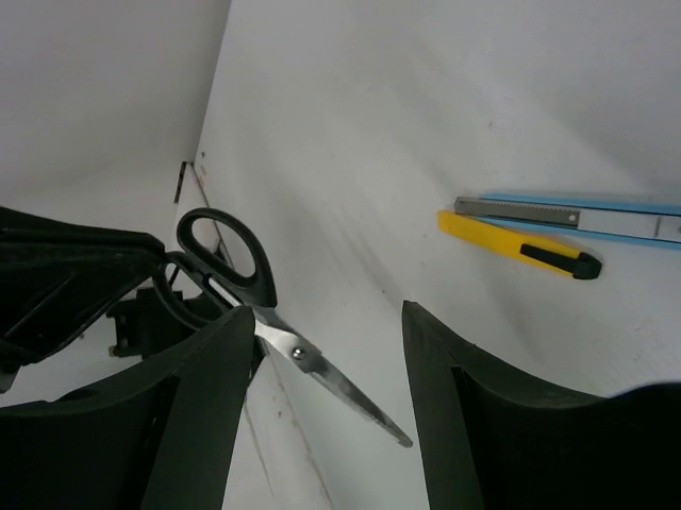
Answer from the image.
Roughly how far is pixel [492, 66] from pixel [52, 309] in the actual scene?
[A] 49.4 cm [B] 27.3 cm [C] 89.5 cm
B
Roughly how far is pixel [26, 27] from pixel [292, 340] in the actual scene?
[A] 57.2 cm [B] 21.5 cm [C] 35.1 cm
A
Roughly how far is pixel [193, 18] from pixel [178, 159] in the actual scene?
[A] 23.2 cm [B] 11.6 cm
A
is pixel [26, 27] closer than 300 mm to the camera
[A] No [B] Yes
A
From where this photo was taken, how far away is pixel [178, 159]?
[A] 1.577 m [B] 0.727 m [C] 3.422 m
B
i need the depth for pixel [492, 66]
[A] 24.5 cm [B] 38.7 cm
A
